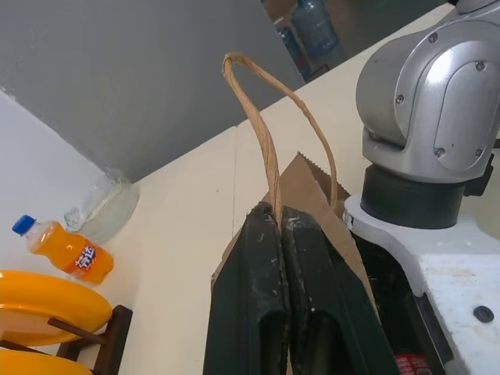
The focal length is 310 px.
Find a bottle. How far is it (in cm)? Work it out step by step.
Position in the image: (68, 250)
Opposite edges: (15, 222), (108, 273)
Size in the image = √((108 - 15)² + (273 - 222)²) = 106 px
Real size ≈ 15.5 cm
Depth = focal length × real size / size in the image = 310 × 15.5 / 106 = 45.3 cm
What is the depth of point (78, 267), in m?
0.476
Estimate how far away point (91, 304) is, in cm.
35.3
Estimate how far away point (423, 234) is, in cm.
15.3
